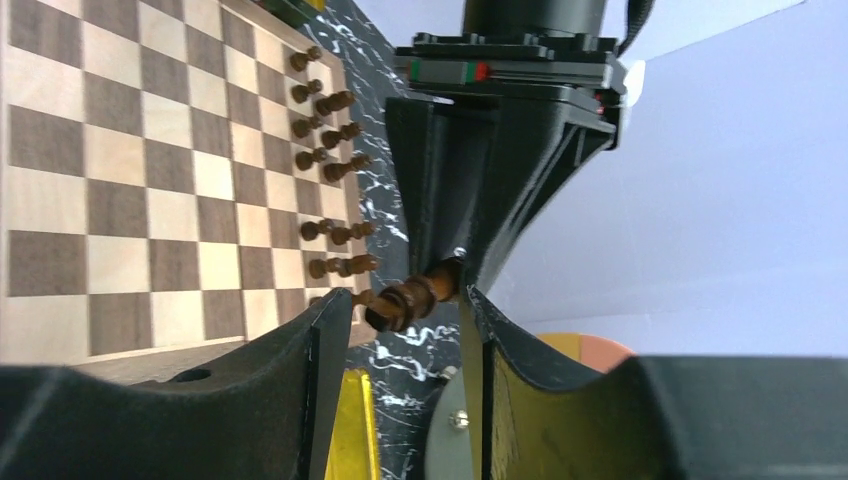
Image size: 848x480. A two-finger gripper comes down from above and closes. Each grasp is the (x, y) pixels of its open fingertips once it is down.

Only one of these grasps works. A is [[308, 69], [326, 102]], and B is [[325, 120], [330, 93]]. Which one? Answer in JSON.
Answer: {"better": "B", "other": "finger_hits_object"}

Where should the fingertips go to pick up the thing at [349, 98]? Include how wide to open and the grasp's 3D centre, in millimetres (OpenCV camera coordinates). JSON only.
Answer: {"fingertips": [[318, 89], [336, 121]], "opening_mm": 31, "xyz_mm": [-89, -127, 397]}

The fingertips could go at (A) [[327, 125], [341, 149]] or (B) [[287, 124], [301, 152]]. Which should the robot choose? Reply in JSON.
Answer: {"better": "A", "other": "misses"}

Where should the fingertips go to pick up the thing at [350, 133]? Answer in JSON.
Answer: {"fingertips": [[327, 126], [342, 148]]}

